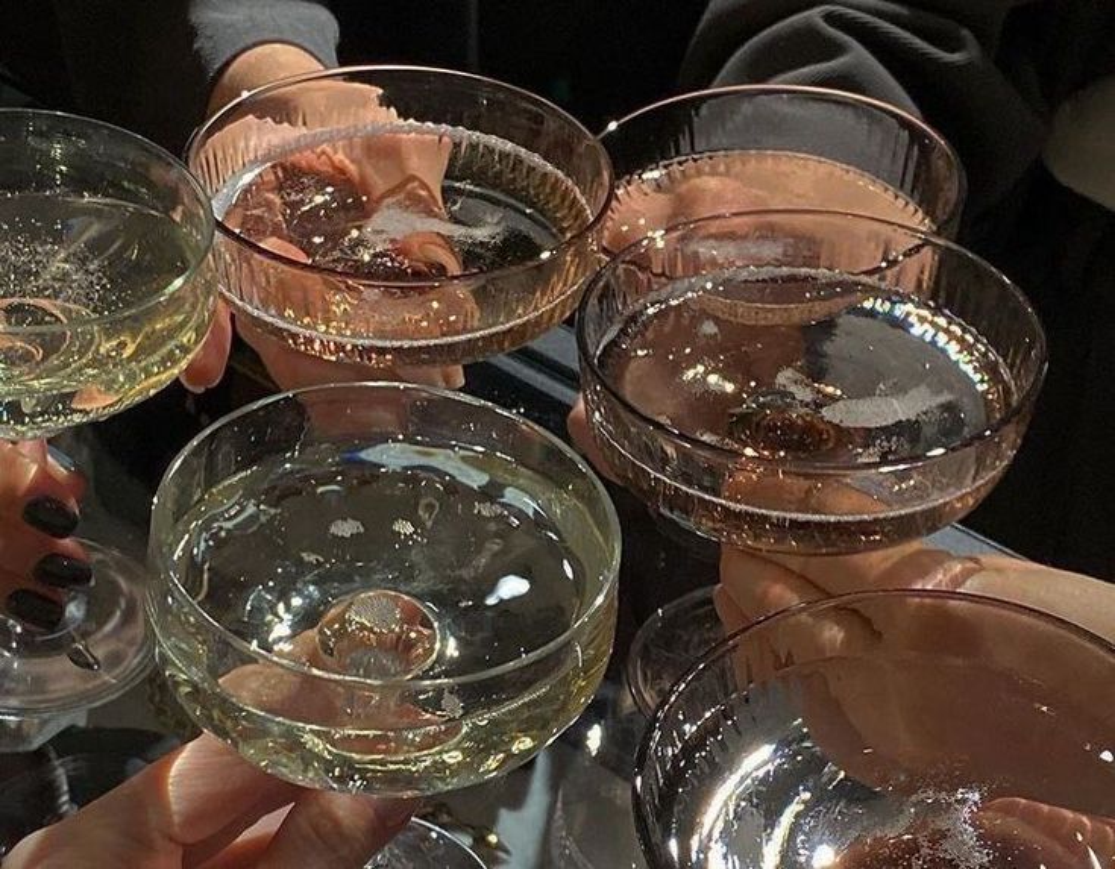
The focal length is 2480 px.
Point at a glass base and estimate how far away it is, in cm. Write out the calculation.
Location: (671, 646)
Opposite edges: (633, 698), (713, 587)
Size in pixels = √((713 - 633)² + (698 - 587)²) = 137 px
True size ≈ 3.5 cm
Distance = focal length · true size / size in pixels = 2480 · 3.5 / 137 = 63.4 cm
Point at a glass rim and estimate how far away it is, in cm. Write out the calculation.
Location: (398, 681)
Opposite edges: (152, 517), (616, 558)
Size in pixels = √((616 - 152)² + (558 - 517)²) = 466 px
True size ≈ 9.4 cm
Distance = focal length · true size / size in pixels = 2480 · 9.4 / 466 = 50.0 cm
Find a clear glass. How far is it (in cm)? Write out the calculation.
Location: (381, 589)
Opposite edges: (153, 566), (613, 607)
Size in pixels = √((613 - 153)² + (607 - 566)²) = 462 px
True size ≈ 10.2 cm
Distance = focal length · true size / size in pixels = 2480 · 10.2 / 462 = 54.8 cm
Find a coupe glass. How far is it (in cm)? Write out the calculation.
Location: (806, 382)
Opposite edges: (587, 405), (1042, 364)
Size in pixels = √((1042 - 587)² + (405 - 364)²) = 457 px
True size ≈ 10.8 cm
Distance = focal length · true size / size in pixels = 2480 · 10.8 / 457 = 58.6 cm
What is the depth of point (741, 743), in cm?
51.8
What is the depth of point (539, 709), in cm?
50.3
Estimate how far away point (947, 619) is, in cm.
51.3
